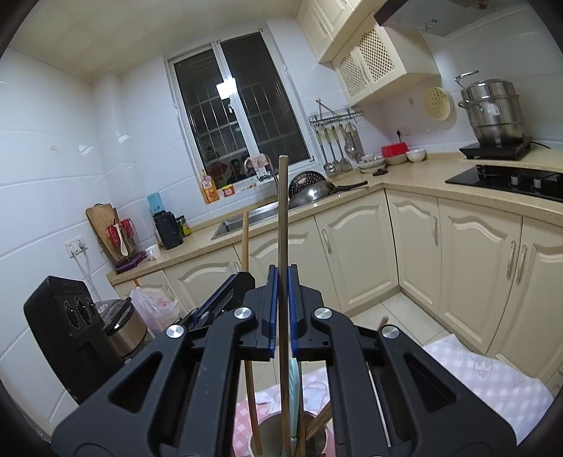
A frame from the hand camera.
the point at <428, 169> distance from lens = 0.99 metres
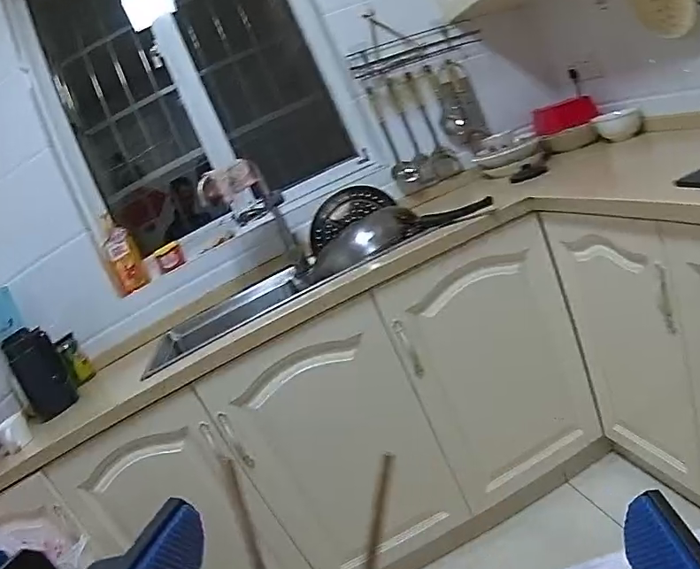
the point at <371, 113> distance from lens = 1.67 metres
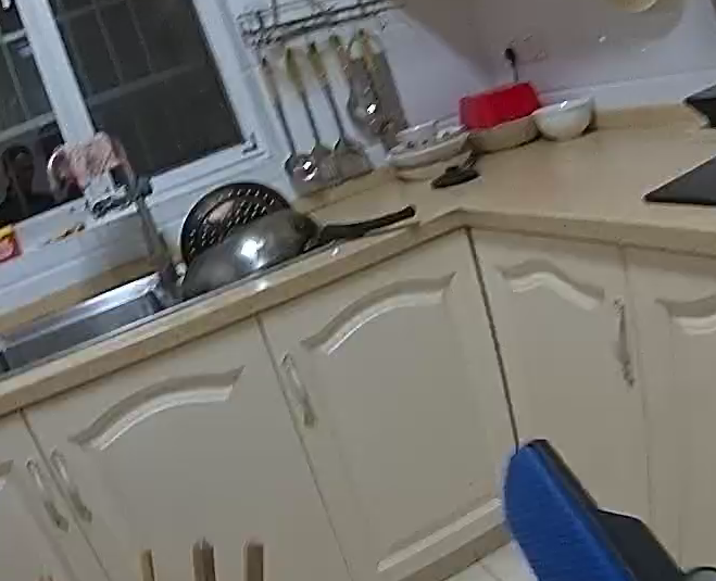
the point at <292, 555> distance from lens = 1.22 metres
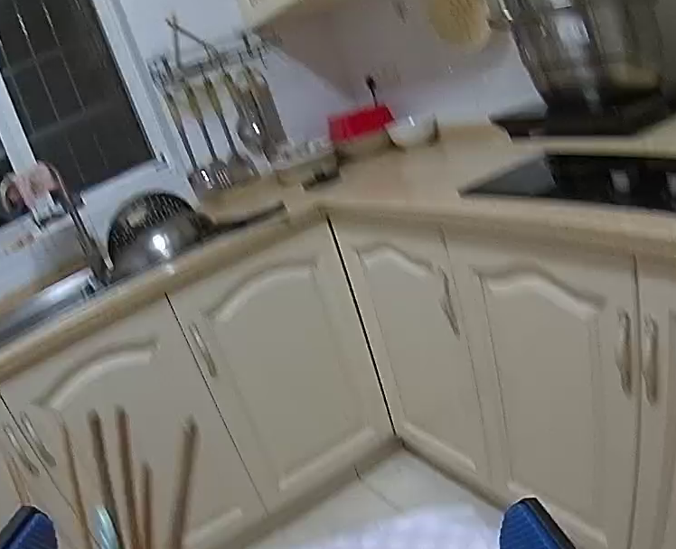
the point at <431, 539> distance from lens = 0.40 metres
